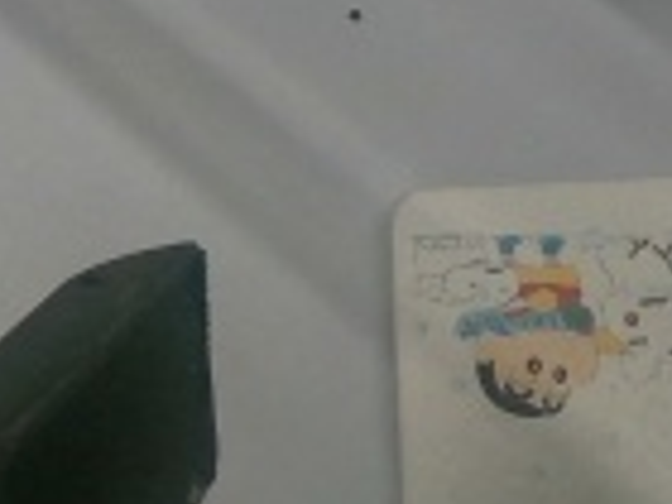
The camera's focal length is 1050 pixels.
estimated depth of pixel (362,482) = 156 mm
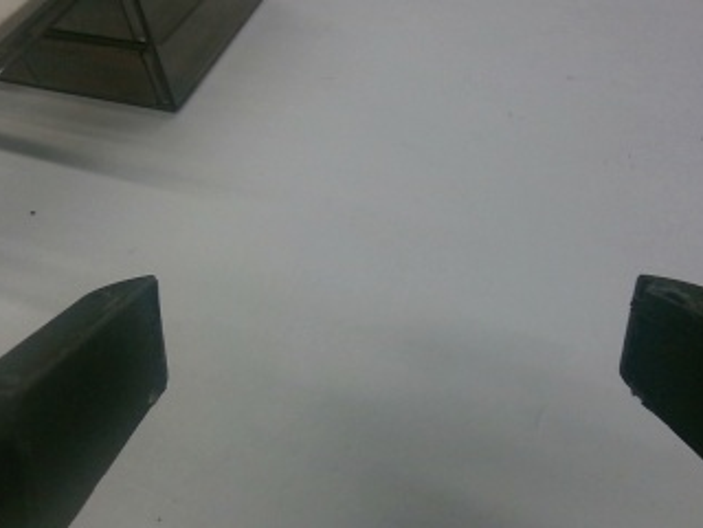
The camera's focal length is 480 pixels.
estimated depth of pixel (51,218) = 204 mm
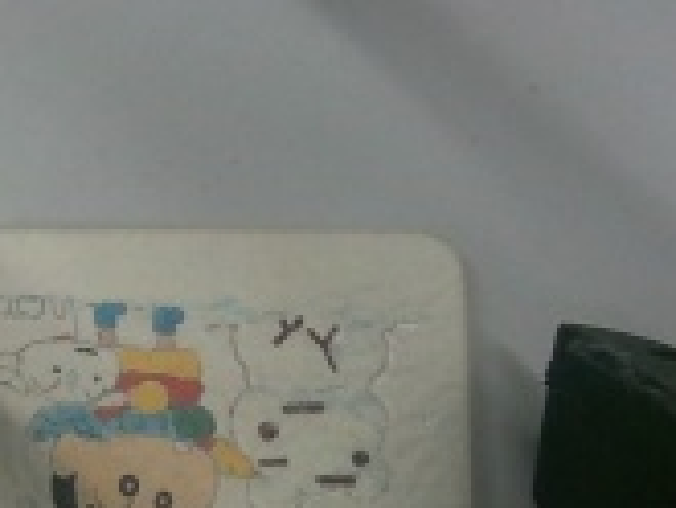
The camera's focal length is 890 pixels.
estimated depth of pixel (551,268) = 114 mm
